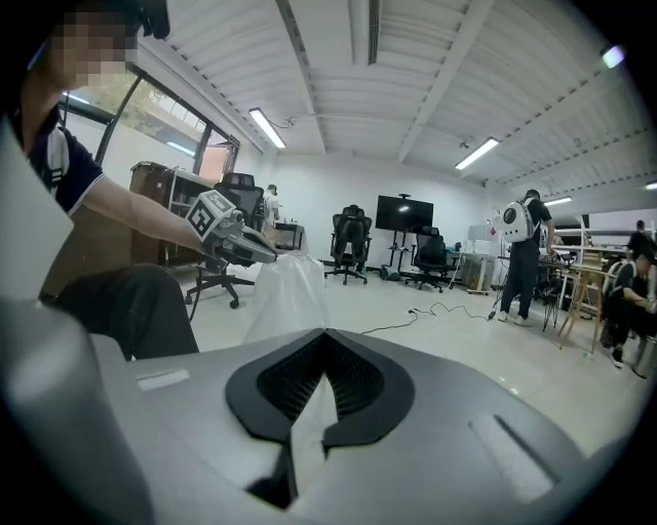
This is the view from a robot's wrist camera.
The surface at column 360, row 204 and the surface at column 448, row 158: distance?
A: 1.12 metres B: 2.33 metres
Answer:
B
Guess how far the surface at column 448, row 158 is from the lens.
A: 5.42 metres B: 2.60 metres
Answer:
B
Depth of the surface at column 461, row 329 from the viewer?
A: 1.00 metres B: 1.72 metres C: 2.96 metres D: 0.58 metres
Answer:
A
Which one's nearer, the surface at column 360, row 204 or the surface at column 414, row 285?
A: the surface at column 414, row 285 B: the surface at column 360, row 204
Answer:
A
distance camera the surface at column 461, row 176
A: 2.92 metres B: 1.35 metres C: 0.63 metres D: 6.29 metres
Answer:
A
